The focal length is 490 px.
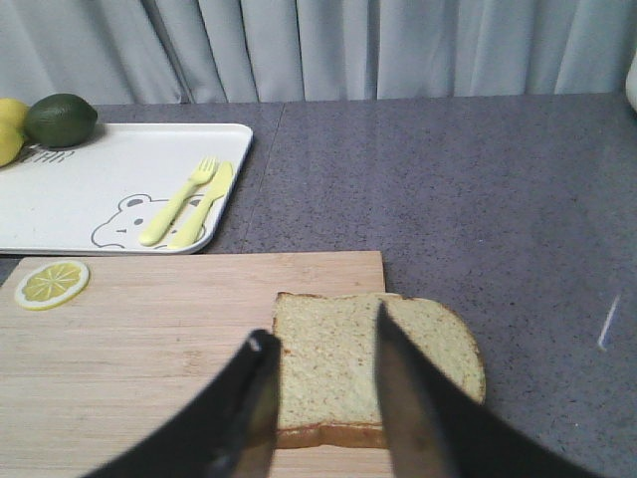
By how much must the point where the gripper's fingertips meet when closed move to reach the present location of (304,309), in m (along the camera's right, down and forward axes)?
(-0.011, 0.029, 0.249)

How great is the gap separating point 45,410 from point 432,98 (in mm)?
624

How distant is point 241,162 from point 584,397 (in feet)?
1.35

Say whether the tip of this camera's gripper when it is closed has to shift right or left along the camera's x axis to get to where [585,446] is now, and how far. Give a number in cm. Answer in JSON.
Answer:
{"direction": "right", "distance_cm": 16.5}

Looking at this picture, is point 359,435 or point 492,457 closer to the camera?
point 492,457

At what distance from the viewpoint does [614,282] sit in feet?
1.37

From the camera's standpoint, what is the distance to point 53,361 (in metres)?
0.36

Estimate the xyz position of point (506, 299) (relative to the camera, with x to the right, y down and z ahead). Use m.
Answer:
(0.158, 0.059, 0.407)

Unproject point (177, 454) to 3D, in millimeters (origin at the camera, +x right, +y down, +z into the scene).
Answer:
(-19, 31, 67)

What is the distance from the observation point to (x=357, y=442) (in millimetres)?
294

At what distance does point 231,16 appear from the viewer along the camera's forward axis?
678 mm

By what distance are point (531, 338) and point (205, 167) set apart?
393mm

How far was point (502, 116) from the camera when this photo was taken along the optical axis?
2.214 ft

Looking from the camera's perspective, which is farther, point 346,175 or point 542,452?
point 346,175

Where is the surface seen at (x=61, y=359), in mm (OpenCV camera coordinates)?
(-186, 97, 361)

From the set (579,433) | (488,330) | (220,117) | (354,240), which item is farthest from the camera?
(220,117)

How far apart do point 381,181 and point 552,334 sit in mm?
249

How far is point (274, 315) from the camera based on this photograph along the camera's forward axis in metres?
0.36

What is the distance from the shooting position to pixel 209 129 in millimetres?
667

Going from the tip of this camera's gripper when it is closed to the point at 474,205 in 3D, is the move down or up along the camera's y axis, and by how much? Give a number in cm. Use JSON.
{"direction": "up", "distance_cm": 5.5}

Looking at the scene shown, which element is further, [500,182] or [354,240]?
[500,182]

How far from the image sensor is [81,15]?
2.257ft

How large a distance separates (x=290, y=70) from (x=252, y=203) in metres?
0.28

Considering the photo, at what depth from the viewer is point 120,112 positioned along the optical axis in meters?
0.75

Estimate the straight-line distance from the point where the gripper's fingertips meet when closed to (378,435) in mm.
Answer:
199

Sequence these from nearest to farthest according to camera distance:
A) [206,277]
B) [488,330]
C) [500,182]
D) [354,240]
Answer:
[488,330] < [206,277] < [354,240] < [500,182]

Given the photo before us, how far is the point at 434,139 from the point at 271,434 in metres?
0.57
